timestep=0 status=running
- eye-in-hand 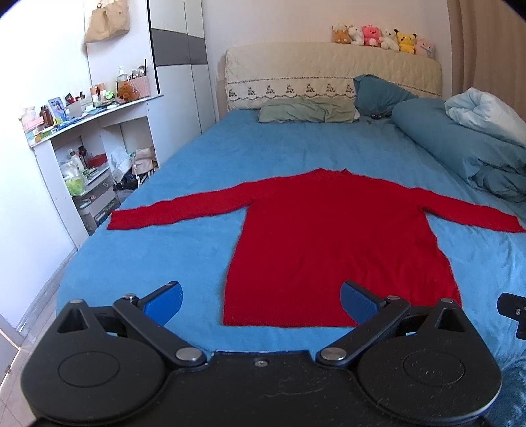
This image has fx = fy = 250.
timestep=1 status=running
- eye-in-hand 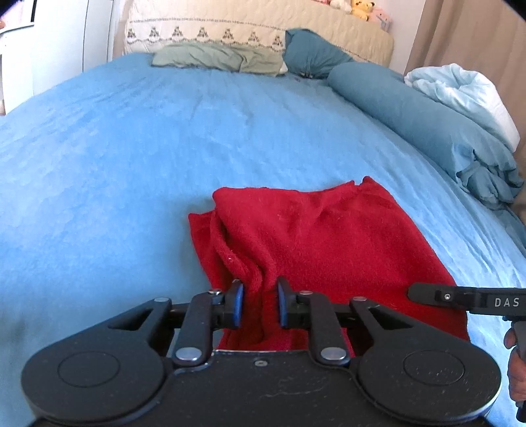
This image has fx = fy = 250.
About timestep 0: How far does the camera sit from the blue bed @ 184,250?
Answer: Approximately 49.0 cm.
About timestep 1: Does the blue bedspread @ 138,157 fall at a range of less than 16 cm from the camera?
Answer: no
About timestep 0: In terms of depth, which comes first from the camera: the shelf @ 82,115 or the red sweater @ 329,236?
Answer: The red sweater, I think.
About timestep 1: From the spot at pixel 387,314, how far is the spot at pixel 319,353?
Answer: approx 3.9 cm
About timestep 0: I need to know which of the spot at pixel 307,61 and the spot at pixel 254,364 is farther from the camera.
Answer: That's the spot at pixel 307,61.
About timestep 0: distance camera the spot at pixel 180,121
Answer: Depth: 135.4 cm.
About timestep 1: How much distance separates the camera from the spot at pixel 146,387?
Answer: The depth is 4.4 cm.
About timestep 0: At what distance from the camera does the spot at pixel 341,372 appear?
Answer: Close to 5.3 cm.
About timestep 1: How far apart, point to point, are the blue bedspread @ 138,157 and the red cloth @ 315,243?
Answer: I get 23.9 cm.
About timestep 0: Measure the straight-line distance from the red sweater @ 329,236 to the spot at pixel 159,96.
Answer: Roughly 114.1 cm in a straight line.
